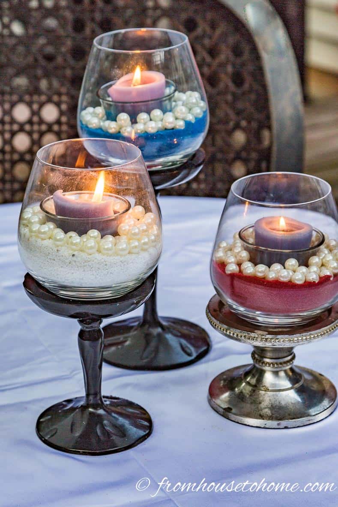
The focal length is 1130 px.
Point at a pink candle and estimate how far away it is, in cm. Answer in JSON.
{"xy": [139, 87], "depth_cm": 81.9}
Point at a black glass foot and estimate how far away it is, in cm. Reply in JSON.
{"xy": [94, 426], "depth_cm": 73.9}
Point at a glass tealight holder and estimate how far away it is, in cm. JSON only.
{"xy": [90, 219], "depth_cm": 67.9}
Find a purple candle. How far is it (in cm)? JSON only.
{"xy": [282, 234], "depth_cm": 73.5}
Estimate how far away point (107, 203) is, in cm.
68.7
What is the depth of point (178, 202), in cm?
111.6
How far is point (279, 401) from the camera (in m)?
0.757
